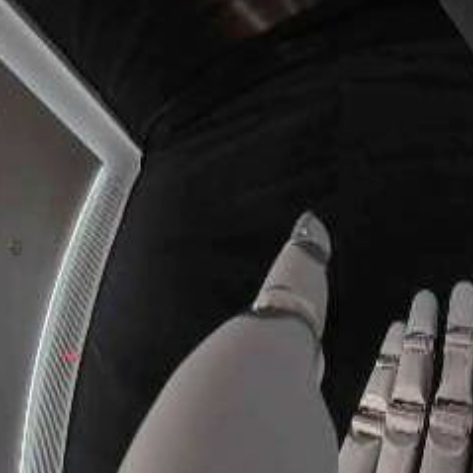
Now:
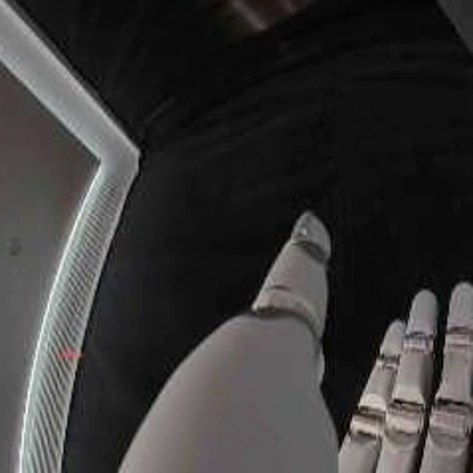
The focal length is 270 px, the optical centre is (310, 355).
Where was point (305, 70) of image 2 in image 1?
[306, 71]
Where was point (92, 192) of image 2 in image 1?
[93, 193]
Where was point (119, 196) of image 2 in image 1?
[121, 197]
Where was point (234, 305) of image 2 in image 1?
[234, 306]
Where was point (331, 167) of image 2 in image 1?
[332, 167]
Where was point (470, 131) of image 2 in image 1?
[470, 132]
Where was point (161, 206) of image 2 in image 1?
[162, 207]
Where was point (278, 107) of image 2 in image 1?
[279, 108]
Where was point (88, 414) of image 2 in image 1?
[89, 414]
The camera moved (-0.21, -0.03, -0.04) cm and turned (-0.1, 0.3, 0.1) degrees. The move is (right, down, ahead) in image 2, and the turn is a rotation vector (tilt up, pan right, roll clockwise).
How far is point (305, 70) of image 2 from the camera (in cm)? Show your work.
Match in image 1: (306, 71)
Lens distortion: small
Without the rotation = (306, 71) rotated by (0.1, -0.3, -0.1) degrees = (304, 70)
Shift in x = 304 - 305 = -1 px, too small to triangulate
Depth ≈ 87.5 cm
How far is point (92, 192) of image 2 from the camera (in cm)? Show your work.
Match in image 1: (93, 193)
Lens distortion: too large to triangulate
Depth ≈ 102.8 cm
